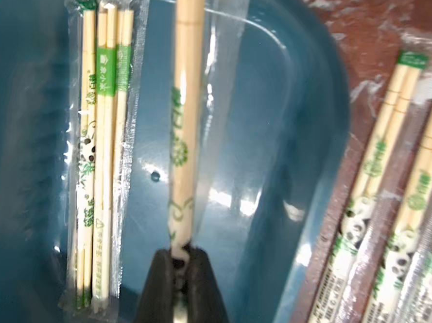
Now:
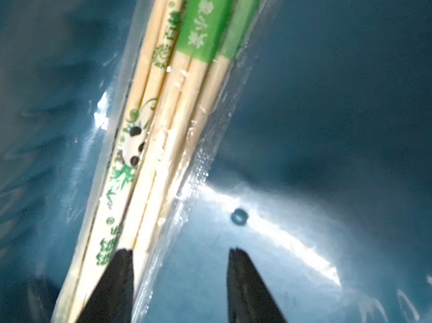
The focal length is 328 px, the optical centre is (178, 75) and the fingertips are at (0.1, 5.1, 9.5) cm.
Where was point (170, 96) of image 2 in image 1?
[101, 118]
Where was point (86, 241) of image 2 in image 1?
[76, 214]
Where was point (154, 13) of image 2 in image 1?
[82, 78]
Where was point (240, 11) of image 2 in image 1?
[122, 67]
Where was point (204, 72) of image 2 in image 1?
[113, 101]
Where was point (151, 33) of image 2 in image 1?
[83, 88]
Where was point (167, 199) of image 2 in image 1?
[114, 176]
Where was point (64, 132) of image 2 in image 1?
[52, 153]
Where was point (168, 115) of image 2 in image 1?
[102, 128]
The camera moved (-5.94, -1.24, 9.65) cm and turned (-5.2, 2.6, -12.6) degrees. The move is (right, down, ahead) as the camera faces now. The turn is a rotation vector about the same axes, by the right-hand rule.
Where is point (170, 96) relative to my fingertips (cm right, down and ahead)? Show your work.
Same point in image 1: (101, 118)
Lens distortion: small
With the camera's turn undone = (101, 118) rotated by (5.2, -2.6, 12.6) degrees = (81, 69)
Parallax in x = 81 - 170 = -89 px
Pixels from centre = 81 - 178 = -97 px
Depth = (focal length * move right - pixels from centre * move ahead) / parallax = (328 * (-5.94) - (-97) * 9.65) / (-89) = (-1948.32 - (-936.05)) / (-89) = -1012.27 / (-89) = 11.4 cm
Right of the camera = (x - centre x) * depth / focal length = (170 - 178) * 11.4 / 328 = -0.3 cm
Down from the camera = (y - centre y) * depth / focal length = (96 - 75) * 11.4 / 328 = 0.7 cm
Offset = (right, down, depth) - fingertips = (-0.3, 0.7, 11.4) - (0.1, 5.1, 9.5) = (-0.4, -4.4, 1.9) cm
Would the fingertips close on that exact spot? no
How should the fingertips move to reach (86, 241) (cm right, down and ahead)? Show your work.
Same point in image 1: (76, 214)
Lens distortion: small
With the camera's turn undone = (76, 214) rotated by (5.2, -2.6, 12.6) degrees = (38, 156)
Parallax in y = 156 - 241 = -85 px
Pixels from centre = 156 - 75 = 81 px
Depth = (focal length * move down - pixels from centre * move ahead) / parallax = (328 * (-1.24) - 81 * 9.65) / (-85) = (-406.72 - 781.65) / (-85) = -1188.37 / (-85) = 14.0 cm
Right of the camera ≈ -3.9 cm
Down from the camera ≈ 6.6 cm
Offset = (right, down, depth) - fingertips = (-3.9, 6.6, 14.0) - (0.1, 5.1, 9.5) = (-4.0, 1.5, 4.5) cm
Would the fingertips close on that exact spot? no
